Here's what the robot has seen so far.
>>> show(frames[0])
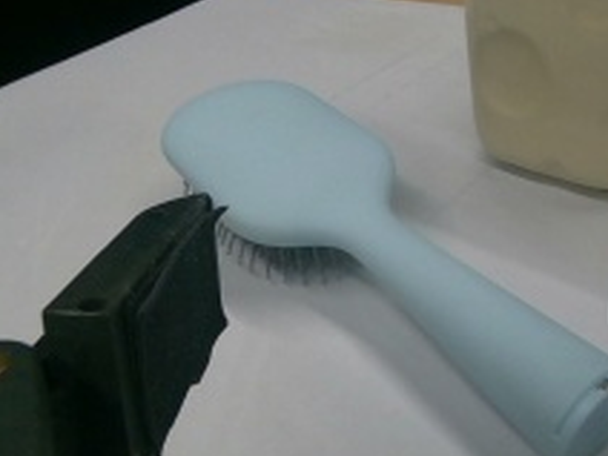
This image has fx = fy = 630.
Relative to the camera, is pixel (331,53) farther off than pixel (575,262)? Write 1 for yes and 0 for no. 1
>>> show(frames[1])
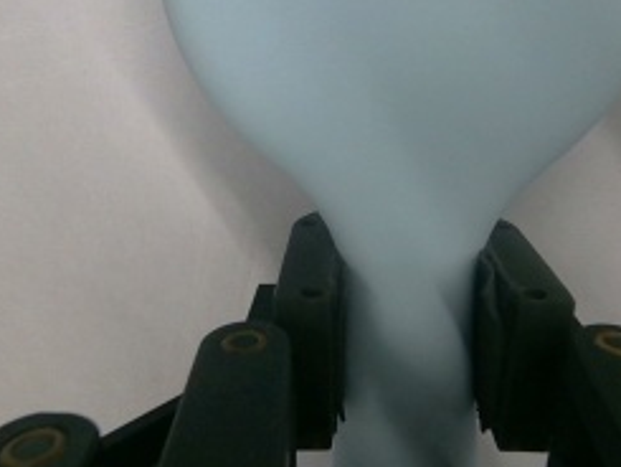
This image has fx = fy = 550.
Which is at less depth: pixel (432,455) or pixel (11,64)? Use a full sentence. Of the two, pixel (432,455) and pixel (11,64), the one nearest the camera is pixel (432,455).
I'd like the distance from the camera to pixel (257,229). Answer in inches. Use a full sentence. The range from the camera to pixel (257,229) is 4.3 inches.
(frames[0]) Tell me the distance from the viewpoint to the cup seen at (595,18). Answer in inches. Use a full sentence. The depth of the cup seen at (595,18) is 7.5 inches.
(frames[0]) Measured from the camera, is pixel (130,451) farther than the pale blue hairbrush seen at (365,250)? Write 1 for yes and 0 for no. 0
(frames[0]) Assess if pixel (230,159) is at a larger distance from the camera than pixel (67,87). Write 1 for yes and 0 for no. 0
